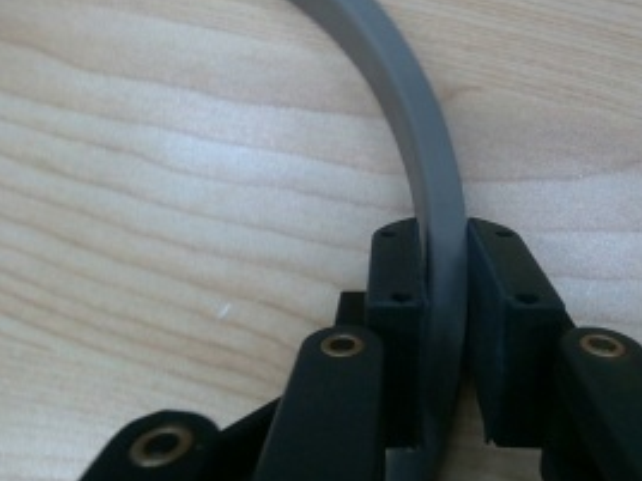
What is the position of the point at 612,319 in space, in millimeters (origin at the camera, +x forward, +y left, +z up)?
(104, -62, -17)

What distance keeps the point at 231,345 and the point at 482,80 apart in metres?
0.087

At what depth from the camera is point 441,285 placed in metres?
0.089

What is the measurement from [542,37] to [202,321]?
0.108 meters

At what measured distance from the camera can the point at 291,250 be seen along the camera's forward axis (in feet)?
0.389

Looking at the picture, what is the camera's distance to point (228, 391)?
0.365 feet

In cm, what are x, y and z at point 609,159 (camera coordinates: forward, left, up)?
(11.5, -6.8, 1.9)

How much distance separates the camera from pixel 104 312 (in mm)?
120

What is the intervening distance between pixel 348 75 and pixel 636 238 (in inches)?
3.10

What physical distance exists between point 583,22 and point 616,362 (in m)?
0.101

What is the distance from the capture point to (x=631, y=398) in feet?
0.185

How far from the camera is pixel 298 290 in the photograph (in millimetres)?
116

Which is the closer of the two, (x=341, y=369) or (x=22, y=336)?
(x=341, y=369)

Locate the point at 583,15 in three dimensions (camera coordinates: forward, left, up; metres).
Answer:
(0.127, -0.068, 0.059)

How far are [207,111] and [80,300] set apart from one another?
5.3 centimetres

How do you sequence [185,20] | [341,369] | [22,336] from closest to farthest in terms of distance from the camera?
[341,369] → [22,336] → [185,20]

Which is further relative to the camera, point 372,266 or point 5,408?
point 5,408

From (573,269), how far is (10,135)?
5.42 inches

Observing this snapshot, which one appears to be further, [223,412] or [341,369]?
[223,412]

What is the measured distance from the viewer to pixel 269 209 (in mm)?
123

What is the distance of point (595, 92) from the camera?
120mm

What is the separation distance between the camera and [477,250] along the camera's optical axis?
0.277ft

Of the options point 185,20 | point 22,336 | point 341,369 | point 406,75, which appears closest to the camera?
point 341,369
